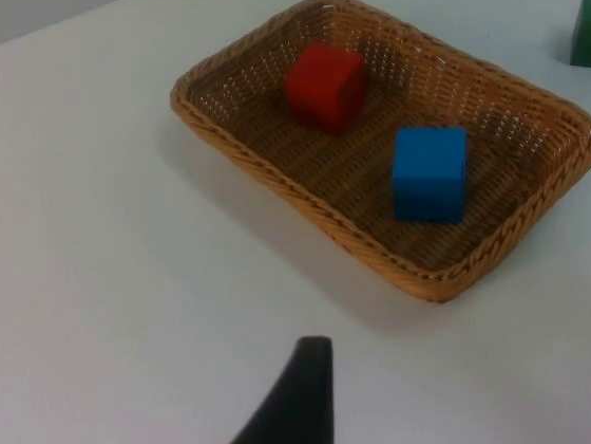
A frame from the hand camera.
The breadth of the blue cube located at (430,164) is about 4.9 cm.
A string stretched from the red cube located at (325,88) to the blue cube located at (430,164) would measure 11.7 cm.
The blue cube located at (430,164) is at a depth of 45.1 cm.
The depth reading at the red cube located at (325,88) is 51.4 cm.
